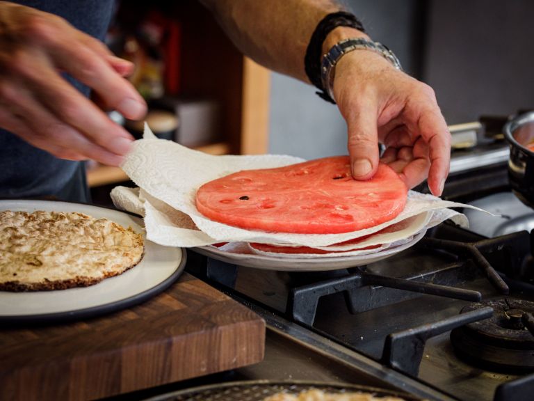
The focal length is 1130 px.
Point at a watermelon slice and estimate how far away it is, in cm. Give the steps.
Position in the image: (304, 198)
Opposite edges: (196, 200), (407, 193)
Size in pixels = sqrt((407 - 196)**2 + (200 - 193)**2) = 211 px
Real size ~ 19.4 cm
Depth = focal length * real size / size in pixels = 1130 * 19.4 / 211 = 103.9 cm
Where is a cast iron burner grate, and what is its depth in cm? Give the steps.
Position in the image: (421, 282)
Opposite edges: (288, 307), (528, 253)
Size in pixels = sqrt((528 - 288)**2 + (307 - 253)**2) = 246 px
Real size ~ 20.8 cm
Depth = focal length * real size / size in pixels = 1130 * 20.8 / 246 = 95.5 cm
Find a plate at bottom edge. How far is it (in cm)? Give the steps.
Position in the image: (304, 261)
Opposite edges: (195, 250), (423, 236)
Size in pixels = sqrt((423 - 195)**2 + (250 - 236)**2) = 228 px
Real size ~ 19.1 cm
Depth = focal length * real size / size in pixels = 1130 * 19.1 / 228 = 94.7 cm
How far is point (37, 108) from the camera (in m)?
0.84
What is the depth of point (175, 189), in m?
1.08
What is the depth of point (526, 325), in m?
0.89
